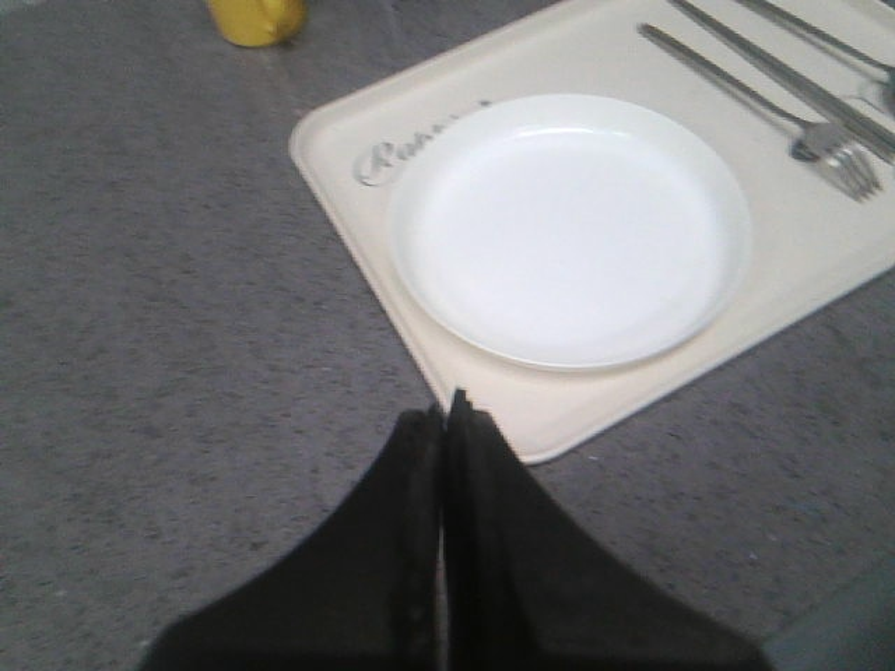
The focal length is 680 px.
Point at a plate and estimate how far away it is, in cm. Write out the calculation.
Location: (572, 225)
Edges: (388, 232), (748, 232)
Span in pixels = 748 - 388 = 360 px
Real span ≈ 18.6 cm
Distance from the camera = focal length · real span / span in pixels = 680 · 18.6 / 360 = 35.1 cm
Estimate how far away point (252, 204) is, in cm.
42.0
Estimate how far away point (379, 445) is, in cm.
33.1
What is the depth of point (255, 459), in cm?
32.5
